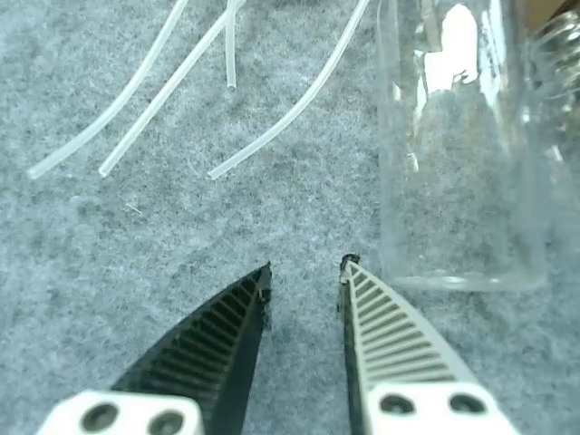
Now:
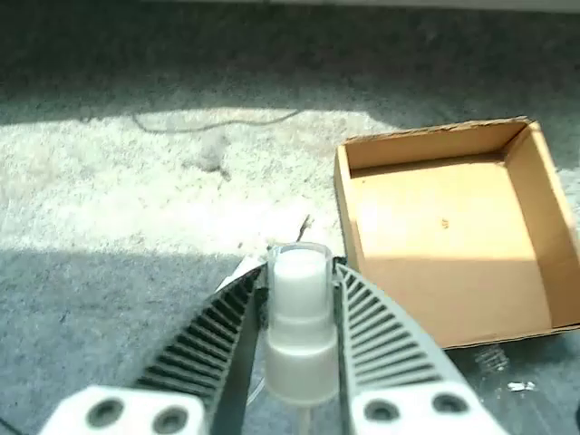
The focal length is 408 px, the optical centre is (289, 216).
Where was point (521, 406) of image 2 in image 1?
out of view
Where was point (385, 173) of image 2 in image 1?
out of view
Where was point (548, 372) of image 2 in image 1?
out of view
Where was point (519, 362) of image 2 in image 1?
out of view
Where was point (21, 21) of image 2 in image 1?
out of view
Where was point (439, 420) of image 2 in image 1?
on the gripper
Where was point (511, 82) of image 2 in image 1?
out of view
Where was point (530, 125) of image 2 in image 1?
out of view
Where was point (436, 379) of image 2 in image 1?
on the gripper
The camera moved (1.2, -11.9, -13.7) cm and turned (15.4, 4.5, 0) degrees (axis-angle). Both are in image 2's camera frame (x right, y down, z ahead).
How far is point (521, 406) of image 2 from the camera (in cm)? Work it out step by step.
In image 1: out of view, so can't triangulate
Depth by eye: about 28.1 cm
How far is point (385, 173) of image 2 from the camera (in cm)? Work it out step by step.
In image 1: out of view, so can't triangulate
Depth by eye: about 34.0 cm
